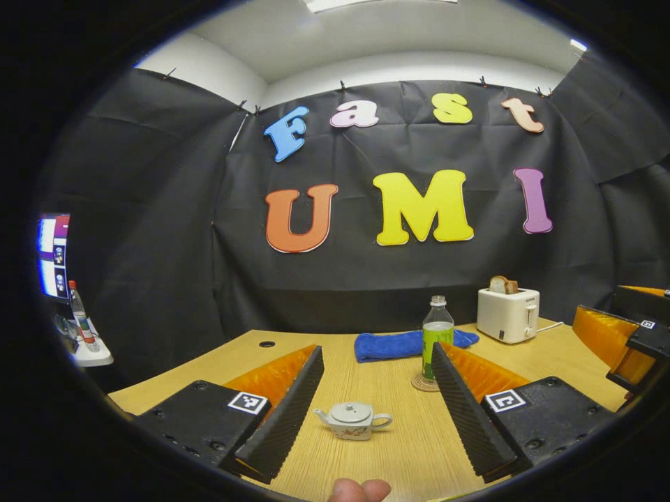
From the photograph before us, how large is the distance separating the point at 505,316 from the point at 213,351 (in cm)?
81.4

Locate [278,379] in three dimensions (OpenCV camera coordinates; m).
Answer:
(-0.034, 0.077, 0.099)

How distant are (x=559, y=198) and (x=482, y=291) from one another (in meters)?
0.561

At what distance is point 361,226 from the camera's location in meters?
0.777

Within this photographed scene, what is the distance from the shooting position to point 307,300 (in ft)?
2.585

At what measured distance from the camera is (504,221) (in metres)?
0.591

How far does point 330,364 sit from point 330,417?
29.8 centimetres

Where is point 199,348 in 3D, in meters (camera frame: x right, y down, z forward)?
(-0.594, 0.446, 0.723)

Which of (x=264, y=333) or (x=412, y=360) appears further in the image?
(x=264, y=333)

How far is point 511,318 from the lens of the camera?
0.394m

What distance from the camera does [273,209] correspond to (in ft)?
2.950

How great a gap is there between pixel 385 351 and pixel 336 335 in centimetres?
26.0

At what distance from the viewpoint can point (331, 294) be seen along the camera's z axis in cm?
76.2

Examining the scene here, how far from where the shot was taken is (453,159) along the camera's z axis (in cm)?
69.0

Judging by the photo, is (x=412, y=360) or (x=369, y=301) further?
(x=369, y=301)

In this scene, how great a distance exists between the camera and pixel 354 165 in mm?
832

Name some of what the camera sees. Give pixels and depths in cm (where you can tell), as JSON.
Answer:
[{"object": "clear water bottle", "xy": [436, 338]}, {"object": "white toaster", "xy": [509, 314], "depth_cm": 40.3}, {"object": "blue cloth", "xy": [403, 345], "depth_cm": 52.2}, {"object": "round coaster", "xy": [423, 382], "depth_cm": 34.2}, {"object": "small white teapot", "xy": [352, 422], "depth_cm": 18.9}]
